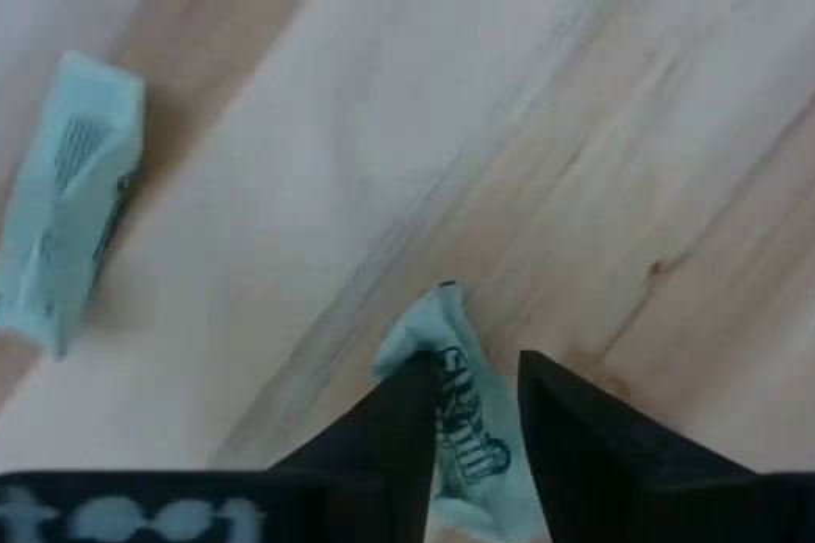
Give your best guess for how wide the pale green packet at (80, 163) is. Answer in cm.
2.1 centimeters wide.
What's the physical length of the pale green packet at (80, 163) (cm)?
I'd say 6.0 centimeters.
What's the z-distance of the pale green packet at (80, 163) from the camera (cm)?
The camera is 10.5 centimeters from the pale green packet at (80, 163).
